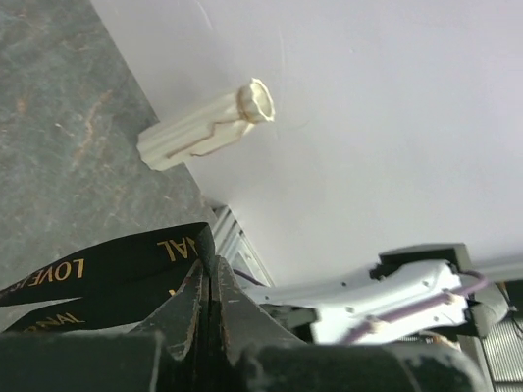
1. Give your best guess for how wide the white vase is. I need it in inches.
3.0
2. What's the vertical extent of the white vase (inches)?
9.4
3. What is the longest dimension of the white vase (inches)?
9.8
